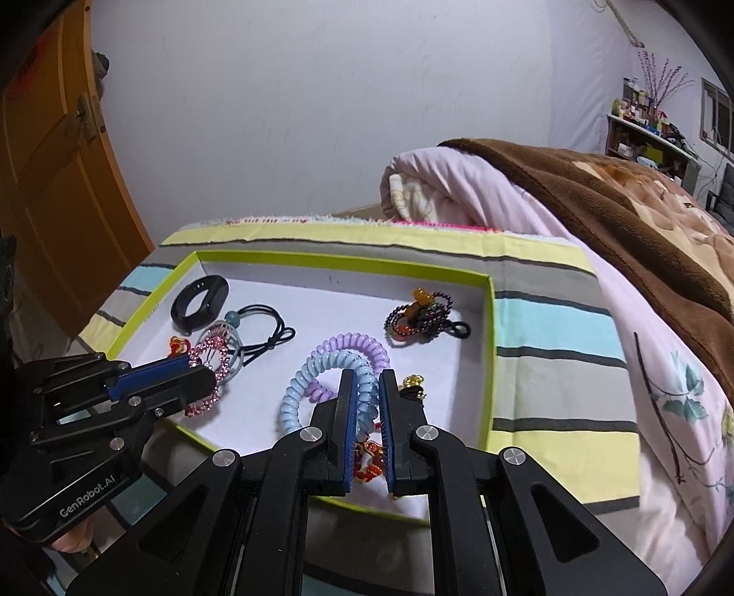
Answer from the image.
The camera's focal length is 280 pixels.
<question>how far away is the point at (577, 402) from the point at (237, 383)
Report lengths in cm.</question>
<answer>22.0 cm</answer>
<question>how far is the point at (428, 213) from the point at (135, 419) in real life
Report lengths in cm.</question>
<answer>48.8 cm</answer>
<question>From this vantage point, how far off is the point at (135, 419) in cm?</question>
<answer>8.3 cm</answer>
